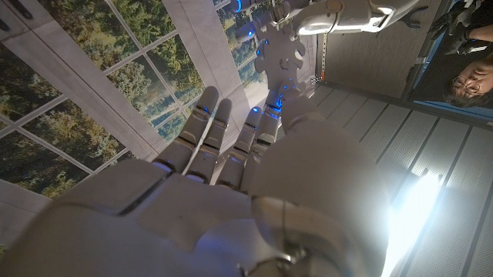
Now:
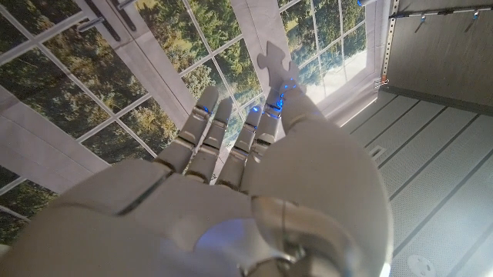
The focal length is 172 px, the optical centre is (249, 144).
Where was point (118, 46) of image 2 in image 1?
[7, 37]
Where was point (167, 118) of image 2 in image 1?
[93, 122]
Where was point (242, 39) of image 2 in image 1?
[177, 35]
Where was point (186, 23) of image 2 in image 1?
[106, 14]
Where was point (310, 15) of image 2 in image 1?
[246, 15]
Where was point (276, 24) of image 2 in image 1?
[213, 21]
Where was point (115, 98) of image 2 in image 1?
[12, 101]
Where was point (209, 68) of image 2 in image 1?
[141, 66]
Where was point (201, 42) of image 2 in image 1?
[128, 37]
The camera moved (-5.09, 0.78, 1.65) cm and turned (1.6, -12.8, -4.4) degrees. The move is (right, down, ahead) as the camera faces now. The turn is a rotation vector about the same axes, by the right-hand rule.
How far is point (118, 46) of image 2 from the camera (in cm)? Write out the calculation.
In image 1: (7, 37)
Lens distortion: small, but non-square pixels can throw off triangulation
Estimated depth ≈ 43.2 cm
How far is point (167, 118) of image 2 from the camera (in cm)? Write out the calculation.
In image 1: (93, 122)
Lens distortion: small
Without the rotation = (93, 122) rotated by (-1.6, 12.8, 4.4) degrees = (154, 121)
Parallax in x = 154 - 167 = -13 px
Pixels from centre = 154 - 249 = -95 px
Depth = (focal length · move right - pixels from centre · move ahead) / parallax = (172 · (-5.09) - (-95) · 1.65) / (-13) = (-875.48 - (-156.75)) / (-13) = -718.73 / (-13) = 55.3 cm
